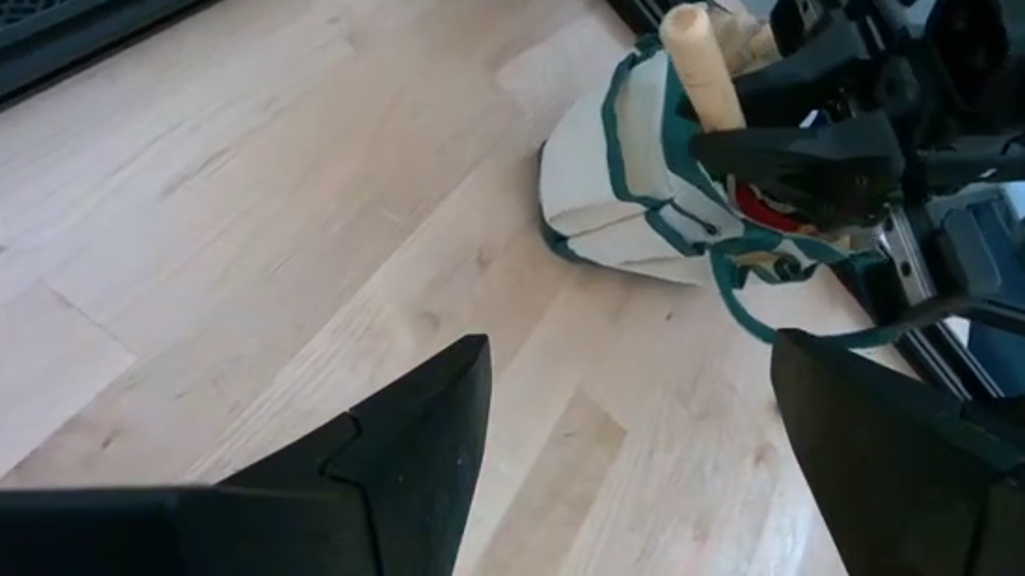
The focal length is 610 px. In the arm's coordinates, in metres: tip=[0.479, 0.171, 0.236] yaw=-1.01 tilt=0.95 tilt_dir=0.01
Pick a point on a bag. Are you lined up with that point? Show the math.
Bag: at (640, 215)
Spot straight below the gripper: (308, 452)
Gap right in the picture ~ 0.133 m
Gap up in the picture ~ 0.125 m
Picture right, in the arm's axes = (cos(yaw), sin(yaw)) = (cos(-1.01), sin(-1.01)) = (0.532, -0.847)
Picture up, in the arm's axes = (-sin(yaw), cos(yaw)) = (0.847, 0.532)
Move = gap right * picture right + gap up * picture up = 0.133 * (0.532, -0.847) + 0.125 * (0.847, 0.532) = (0.177, -0.046) m
Goal = tip + move = (0.479, 0.171) + (0.177, -0.046) = (0.656, 0.125) m
Distance to move = sqrt(0.177**2 + (-0.046)**2) = 0.183 m
Lined up (within 0.02 m)? 0.183 >= 0.02, so no
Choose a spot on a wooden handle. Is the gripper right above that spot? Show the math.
Wooden handle: at (686, 28)
Spot straight below the gripper: (308, 452)
Gap right in the picture ~ 0.051 m
Gap up in the picture ~ 0.122 m
Picture right, in the arm's axes = (cos(yaw), sin(yaw)) = (cos(-1.01), sin(-1.01)) = (0.532, -0.847)
Picture up, in the arm's axes = (-sin(yaw), cos(yaw)) = (0.847, 0.532)
Move = gap right * picture right + gap up * picture up = 0.051 * (0.532, -0.847) + 0.122 * (0.847, 0.532) = (0.130, 0.022) m
Goal = tip + move = (0.479, 0.171) + (0.130, 0.022) = (0.609, 0.193) m
Distance to move = sqrt(0.130**2 + 0.022**2) = 0.132 m
Lined up (within 0.02 m)? 0.132 >= 0.02, so no
